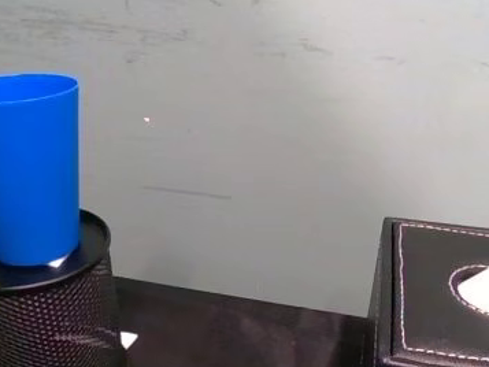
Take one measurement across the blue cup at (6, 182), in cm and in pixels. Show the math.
Actual span ≈ 9.2 cm
Opposite edges: (5, 76), (7, 263)
Apparent span = √((7 − 5)² + (263 − 76)²) = 187 px
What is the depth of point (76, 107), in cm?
24.3
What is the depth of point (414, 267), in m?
0.261
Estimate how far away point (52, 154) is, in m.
0.235
